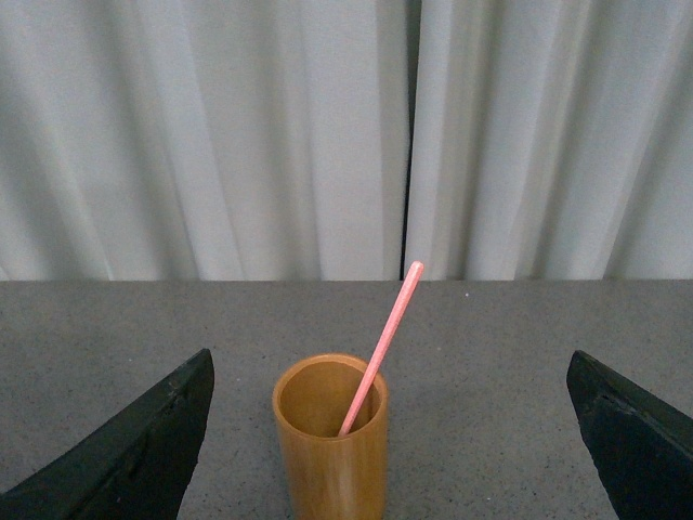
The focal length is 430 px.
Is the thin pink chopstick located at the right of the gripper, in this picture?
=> Yes
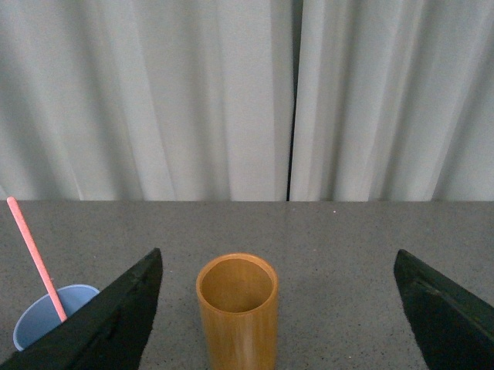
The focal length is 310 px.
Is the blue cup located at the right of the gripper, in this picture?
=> No
